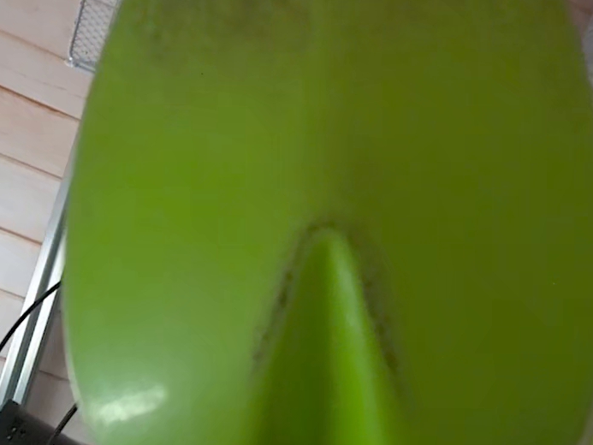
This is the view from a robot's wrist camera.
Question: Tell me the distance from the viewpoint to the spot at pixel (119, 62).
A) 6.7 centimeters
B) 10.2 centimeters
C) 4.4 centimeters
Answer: A) 6.7 centimeters

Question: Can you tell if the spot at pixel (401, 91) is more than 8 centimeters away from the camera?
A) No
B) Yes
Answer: A) No

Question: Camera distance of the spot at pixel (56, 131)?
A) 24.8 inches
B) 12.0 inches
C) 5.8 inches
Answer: A) 24.8 inches

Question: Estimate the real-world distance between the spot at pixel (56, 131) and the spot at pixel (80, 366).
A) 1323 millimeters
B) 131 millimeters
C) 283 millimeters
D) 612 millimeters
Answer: D) 612 millimeters

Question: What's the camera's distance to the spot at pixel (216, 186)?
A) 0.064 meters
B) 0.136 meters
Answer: A) 0.064 meters

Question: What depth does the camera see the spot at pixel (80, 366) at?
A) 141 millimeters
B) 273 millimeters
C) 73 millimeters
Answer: C) 73 millimeters

